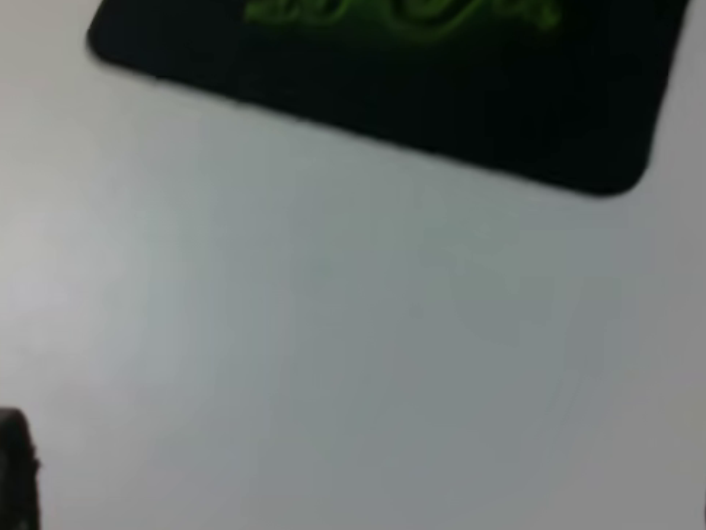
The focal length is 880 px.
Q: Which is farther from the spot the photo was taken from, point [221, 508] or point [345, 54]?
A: point [345, 54]
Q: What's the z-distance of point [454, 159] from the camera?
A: approx. 40.5 cm
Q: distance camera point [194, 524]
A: approx. 35.9 cm
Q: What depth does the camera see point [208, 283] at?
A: approx. 39.5 cm
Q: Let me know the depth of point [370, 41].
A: approx. 42.9 cm
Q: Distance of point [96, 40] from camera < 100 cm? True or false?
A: true
